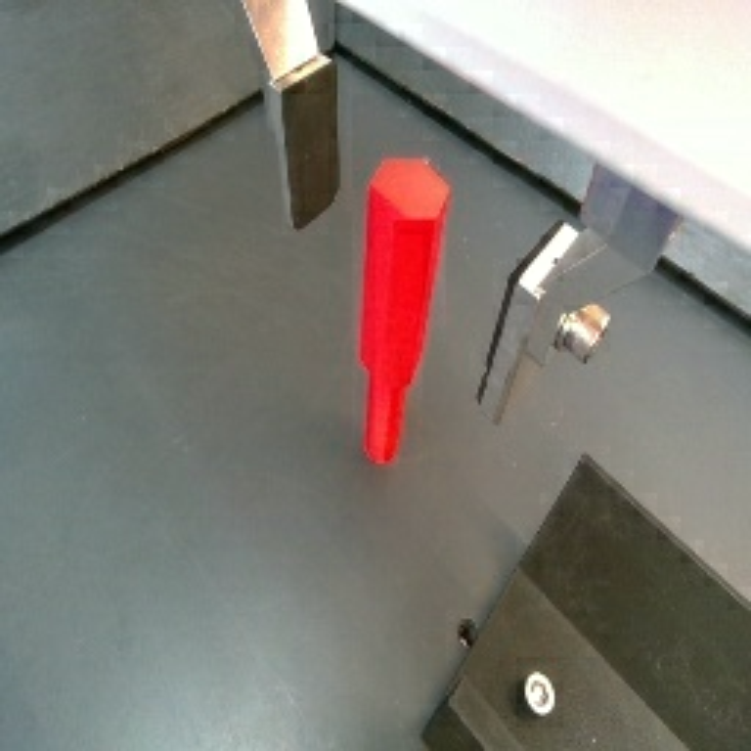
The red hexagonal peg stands 10.0 centimetres high.
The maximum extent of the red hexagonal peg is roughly 9.9 centimetres.
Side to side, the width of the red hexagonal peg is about 2.0 centimetres.
